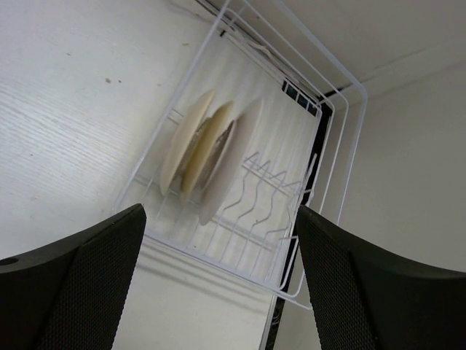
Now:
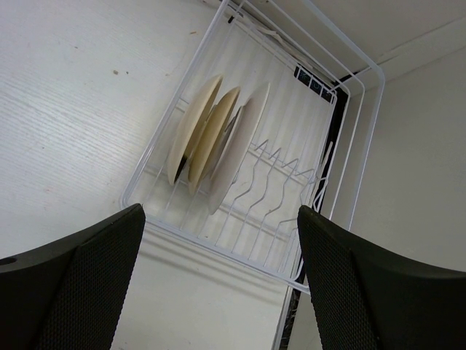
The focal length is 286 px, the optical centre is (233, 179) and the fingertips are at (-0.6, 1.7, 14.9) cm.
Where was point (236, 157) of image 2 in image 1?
[231, 169]
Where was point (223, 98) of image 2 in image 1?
[217, 111]
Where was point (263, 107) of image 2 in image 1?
[257, 123]
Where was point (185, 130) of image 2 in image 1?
[180, 142]
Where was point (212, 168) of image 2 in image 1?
[204, 179]
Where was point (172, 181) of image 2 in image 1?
[165, 190]
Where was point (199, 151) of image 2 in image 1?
[193, 162]
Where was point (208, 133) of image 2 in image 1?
[203, 146]
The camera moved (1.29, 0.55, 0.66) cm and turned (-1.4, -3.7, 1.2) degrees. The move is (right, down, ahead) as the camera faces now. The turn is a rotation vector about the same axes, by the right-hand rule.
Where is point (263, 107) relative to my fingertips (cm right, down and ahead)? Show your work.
Same point in image 1: (257, 123)
Lens distortion: small
With the camera's turn undone = (257, 123) rotated by (1.4, 3.7, -1.2) degrees = (275, 115)
Shift in x = 275 − 263 = 12 px
Pixels from centre = 275 − 233 = 42 px
Depth = (focal length × move right − pixels from centre × move ahead) / shift = (286 × 1.29 − 42 × 0.66) / 12 = (368.94 − 27.72) / 12 = 341.22 / 12 = 28.4 cm
Right of the camera = (x − centre x) × depth / focal length = (263 − 233) × 28.4 / 286 = 3.0 cm
Down from the camera = (y − centre y) × depth / focal length = (107 − 179) × 28.4 / 286 = -7.1 cm
Offset = (right, down, depth) − fingertips = (3.0, -7.1, 28.4) − (-0.6, 1.7, 14.9) = (3.6, -8.8, 13.5) cm
Between the fingers? no
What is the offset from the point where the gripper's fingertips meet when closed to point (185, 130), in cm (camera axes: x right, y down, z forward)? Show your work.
Same point in image 1: (180, 142)
Lens distortion: small
With the camera's turn undone = (180, 142) rotated by (1.4, 3.7, -1.2) degrees = (198, 136)
Shift in x = 198 − 185 = 13 px
Pixels from centre = 198 − 233 = -35 px
Depth = (focal length × move right − pixels from centre × move ahead) / shift = (286 × 1.29 − (-35) × 0.66) / 13 = (368.94 − (-23.1)) / 13 = 392.04 / 13 = 30.2 cm
Right of the camera = (x − centre x) × depth / focal length = (185 − 233) × 30.2 / 286 = -5.1 cm
Down from the camera = (y − centre y) × depth / focal length = (130 − 179) × 30.2 / 286 = -5.2 cm
Offset = (right, down, depth) − fingertips = (-5.1, -5.2, 30.2) − (-0.6, 1.7, 14.9) = (-4.5, -6.9, 15.3) cm
Between the fingers? no
